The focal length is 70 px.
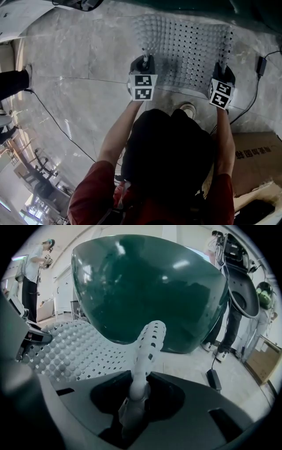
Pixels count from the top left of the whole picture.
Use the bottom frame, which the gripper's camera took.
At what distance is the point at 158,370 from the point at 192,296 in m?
0.327

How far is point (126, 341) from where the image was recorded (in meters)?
0.373

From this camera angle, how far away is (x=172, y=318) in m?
0.255

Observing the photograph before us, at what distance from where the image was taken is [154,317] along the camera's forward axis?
262mm

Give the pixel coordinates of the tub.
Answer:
(149,282)

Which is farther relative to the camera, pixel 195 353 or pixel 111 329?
pixel 195 353

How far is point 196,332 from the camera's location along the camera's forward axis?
28.6cm

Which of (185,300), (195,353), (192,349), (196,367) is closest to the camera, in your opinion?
(185,300)

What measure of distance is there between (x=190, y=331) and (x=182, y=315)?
107 mm

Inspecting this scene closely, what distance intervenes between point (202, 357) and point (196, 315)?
1.251ft

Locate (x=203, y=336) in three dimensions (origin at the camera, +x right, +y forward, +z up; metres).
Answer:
(0.372, 0.313, 0.011)

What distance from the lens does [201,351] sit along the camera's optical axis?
481 mm

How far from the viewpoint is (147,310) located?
249mm

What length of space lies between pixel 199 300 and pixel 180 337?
191 millimetres

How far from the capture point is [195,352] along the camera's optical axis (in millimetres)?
442

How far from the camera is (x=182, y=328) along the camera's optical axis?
0.911ft

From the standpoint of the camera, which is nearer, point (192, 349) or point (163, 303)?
point (163, 303)

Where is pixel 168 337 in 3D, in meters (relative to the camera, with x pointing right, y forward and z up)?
(0.131, 0.320, 0.004)
